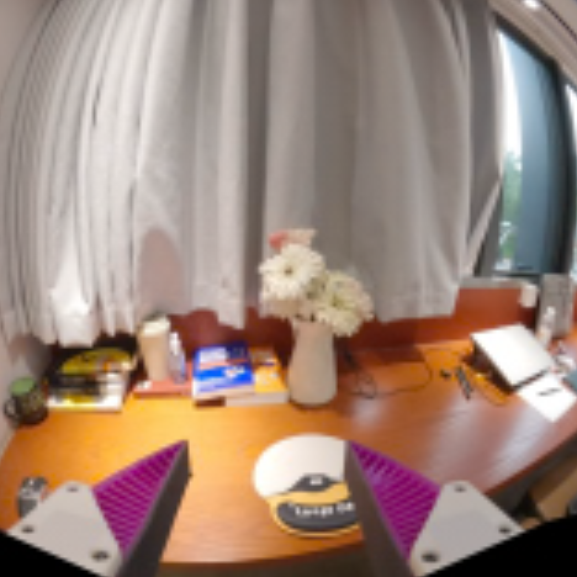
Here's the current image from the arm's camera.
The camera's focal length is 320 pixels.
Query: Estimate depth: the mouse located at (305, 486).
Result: 501 mm
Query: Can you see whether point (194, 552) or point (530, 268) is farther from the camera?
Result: point (530, 268)
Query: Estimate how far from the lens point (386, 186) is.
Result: 731 mm
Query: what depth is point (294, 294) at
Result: 589 mm
